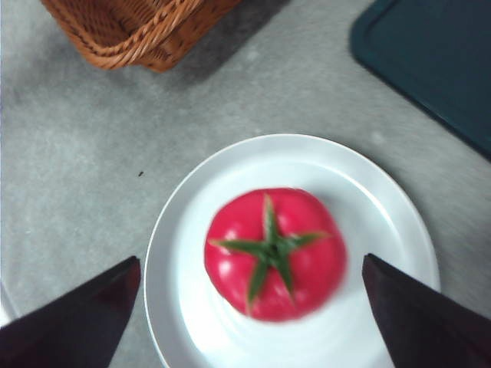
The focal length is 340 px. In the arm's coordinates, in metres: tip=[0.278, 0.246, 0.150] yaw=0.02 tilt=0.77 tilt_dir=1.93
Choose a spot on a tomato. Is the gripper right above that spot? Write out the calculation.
Tomato: at (275, 252)
Going straight down, the gripper lands at: (283, 277)
Gap right in the picture ~ -0.003 m
Gap up in the picture ~ 0.012 m
Picture right, in the arm's axes = (cos(yaw), sin(yaw)) = (cos(0.02), sin(0.02)) = (1.000, 0.020)
Picture up, in the arm's axes = (-sin(yaw), cos(yaw)) = (-0.020, 1.000)
Move = gap right * picture right + gap up * picture up = -0.003 * (1.000, 0.020) + 0.012 * (-0.020, 1.000) = (-0.003, 0.012) m
Target = tip + move = (0.278, 0.246) + (-0.003, 0.012) = (0.275, 0.258) m
Distance to move = sqrt((-0.003)**2 + 0.012**2) = 0.012 m
Lined up (within 0.02 m)? 0.012 < 0.02, so yes
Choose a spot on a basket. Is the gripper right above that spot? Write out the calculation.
Basket: at (116, 34)
Going straight down, the gripper lands at: (283, 277)
Gap right in the picture ~ -0.153 m
Gap up in the picture ~ 0.214 m
Picture right, in the arm's axes = (cos(yaw), sin(yaw)) = (cos(0.02), sin(0.02)) = (1.000, 0.020)
Picture up, in the arm's axes = (-sin(yaw), cos(yaw)) = (-0.020, 1.000)
Move = gap right * picture right + gap up * picture up = -0.153 * (1.000, 0.020) + 0.214 * (-0.020, 1.000) = (-0.157, 0.211) m
Target = tip + move = (0.278, 0.246) + (-0.157, 0.211) = (0.121, 0.457) m
Distance to move = sqrt((-0.157)**2 + 0.211**2) = 0.263 m
Lined up (within 0.02 m)? 0.263 >= 0.02, so no
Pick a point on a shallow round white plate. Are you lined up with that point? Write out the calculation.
Shallow round white plate: at (196, 330)
Going straight down, the gripper lands at: (283, 277)
Gap right in the picture ~ -0.075 m
Gap up in the picture ~ -0.029 m
Picture right, in the arm's axes = (cos(yaw), sin(yaw)) = (cos(0.02), sin(0.02)) = (1.000, 0.020)
Picture up, in the arm's axes = (-sin(yaw), cos(yaw)) = (-0.020, 1.000)
Move = gap right * picture right + gap up * picture up = -0.075 * (1.000, 0.020) + (-0.029) * (-0.020, 1.000) = (-0.074, -0.031) m
Target = tip + move = (0.278, 0.246) + (-0.074, -0.031) = (0.204, 0.215) m
Distance to move = sqrt((-0.074)**2 + (-0.031)**2) = 0.080 m
Lined up (within 0.02 m)? 0.080 >= 0.02, so no
